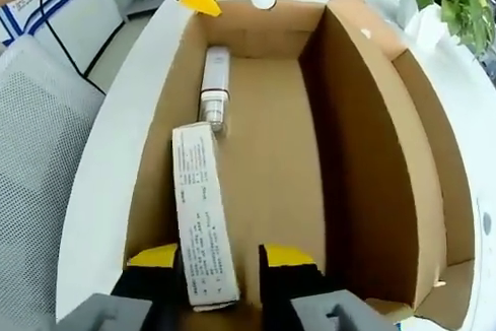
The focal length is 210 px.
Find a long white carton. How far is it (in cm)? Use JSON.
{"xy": [203, 213], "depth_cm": 11.7}
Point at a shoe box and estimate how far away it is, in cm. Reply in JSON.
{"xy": [372, 167], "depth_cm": 12.5}
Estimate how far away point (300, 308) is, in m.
0.054
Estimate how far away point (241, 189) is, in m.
0.186
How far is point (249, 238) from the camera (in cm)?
16.5
